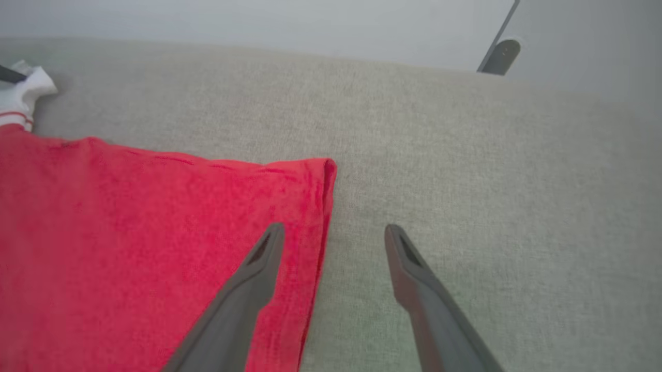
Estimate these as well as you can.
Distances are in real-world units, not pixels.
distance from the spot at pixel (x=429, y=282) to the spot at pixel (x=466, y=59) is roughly forty-seven centimetres
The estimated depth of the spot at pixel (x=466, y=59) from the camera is forty-one centimetres.
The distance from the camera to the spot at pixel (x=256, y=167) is nineteen centimetres.
